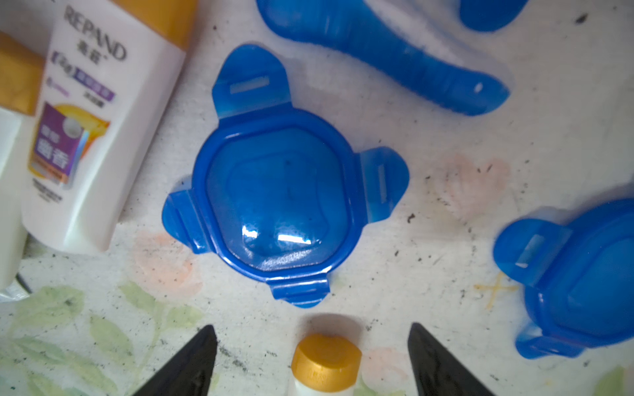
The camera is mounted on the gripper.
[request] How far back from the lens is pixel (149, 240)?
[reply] About 13.2 cm.
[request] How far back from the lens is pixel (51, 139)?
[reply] About 9.0 cm.
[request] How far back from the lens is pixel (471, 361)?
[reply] About 15.7 cm.
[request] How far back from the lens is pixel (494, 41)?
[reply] About 9.6 cm.
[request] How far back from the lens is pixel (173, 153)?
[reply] About 11.2 cm.
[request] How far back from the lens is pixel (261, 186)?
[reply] About 11.0 cm.
